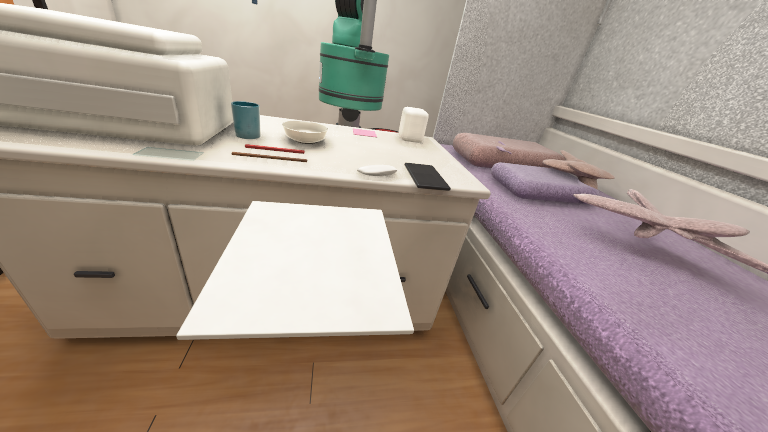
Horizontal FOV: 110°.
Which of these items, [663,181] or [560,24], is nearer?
[663,181]

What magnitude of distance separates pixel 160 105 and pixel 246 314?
0.654 metres

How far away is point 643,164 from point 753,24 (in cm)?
58.4

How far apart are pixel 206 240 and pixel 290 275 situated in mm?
534

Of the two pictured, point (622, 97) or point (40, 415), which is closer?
point (40, 415)

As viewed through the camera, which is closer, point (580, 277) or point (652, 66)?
point (580, 277)

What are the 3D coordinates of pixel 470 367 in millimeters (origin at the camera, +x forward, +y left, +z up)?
(1100, -349, -611)

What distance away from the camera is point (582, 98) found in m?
1.755

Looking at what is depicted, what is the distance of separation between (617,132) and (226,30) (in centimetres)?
290.3

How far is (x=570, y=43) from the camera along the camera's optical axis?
170.8 centimetres

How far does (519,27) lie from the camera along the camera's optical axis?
1.623 metres

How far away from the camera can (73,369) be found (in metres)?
0.876

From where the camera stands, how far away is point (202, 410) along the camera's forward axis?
2.746 feet

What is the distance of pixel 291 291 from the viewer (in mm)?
357

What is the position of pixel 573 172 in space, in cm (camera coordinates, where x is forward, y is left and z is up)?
(132.9, -92.2, 21.2)

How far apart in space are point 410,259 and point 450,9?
2.525 metres

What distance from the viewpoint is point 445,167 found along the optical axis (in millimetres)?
948

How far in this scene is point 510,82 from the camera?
177.9cm

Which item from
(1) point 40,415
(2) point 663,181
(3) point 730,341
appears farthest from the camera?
(2) point 663,181

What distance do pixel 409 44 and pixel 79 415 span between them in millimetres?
2965

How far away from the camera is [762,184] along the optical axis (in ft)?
3.289

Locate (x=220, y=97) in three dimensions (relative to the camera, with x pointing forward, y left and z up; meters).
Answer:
(0.843, 0.505, 0.366)

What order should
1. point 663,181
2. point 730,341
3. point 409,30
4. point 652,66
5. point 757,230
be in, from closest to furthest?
point 730,341 → point 757,230 → point 663,181 → point 652,66 → point 409,30
